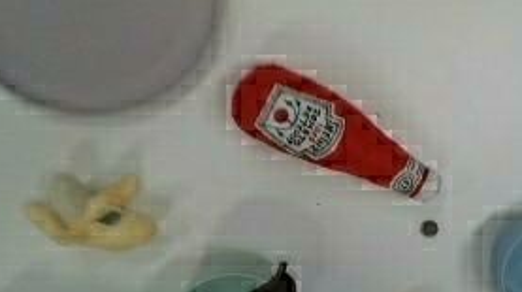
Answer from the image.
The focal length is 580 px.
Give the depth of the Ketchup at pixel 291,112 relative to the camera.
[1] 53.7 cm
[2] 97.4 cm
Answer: 1
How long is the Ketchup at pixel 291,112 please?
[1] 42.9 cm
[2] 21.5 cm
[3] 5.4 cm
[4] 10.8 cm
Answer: 2
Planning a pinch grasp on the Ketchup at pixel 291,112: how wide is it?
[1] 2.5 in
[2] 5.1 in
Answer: 1
